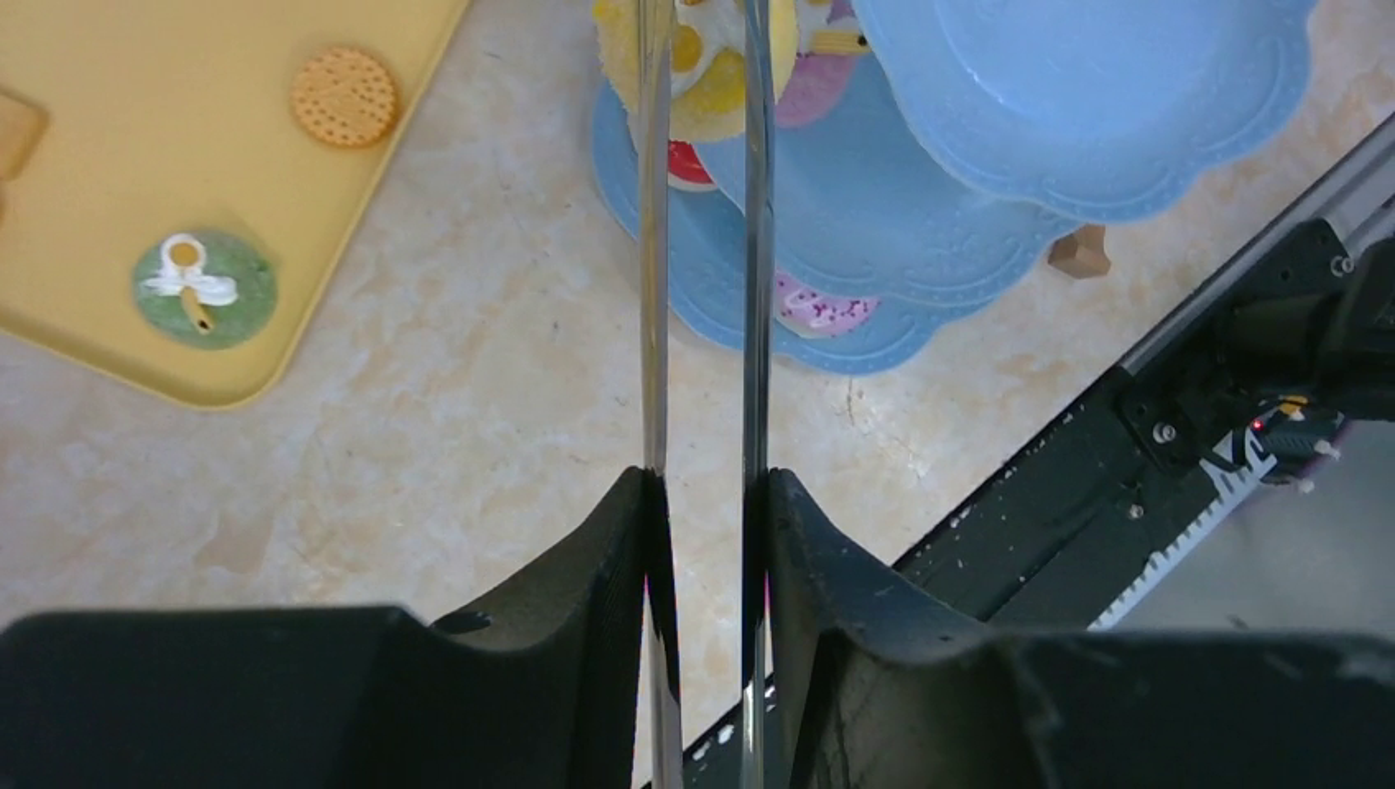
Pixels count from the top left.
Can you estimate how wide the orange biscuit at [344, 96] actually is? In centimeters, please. approximately 5.1 cm
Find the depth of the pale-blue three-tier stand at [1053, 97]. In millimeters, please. approximately 202 mm
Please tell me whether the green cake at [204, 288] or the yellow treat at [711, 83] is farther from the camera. the green cake
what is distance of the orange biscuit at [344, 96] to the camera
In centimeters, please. approximately 34.0 cm
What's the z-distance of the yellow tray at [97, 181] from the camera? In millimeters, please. approximately 330 mm
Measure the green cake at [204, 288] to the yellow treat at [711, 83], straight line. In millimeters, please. approximately 266 mm
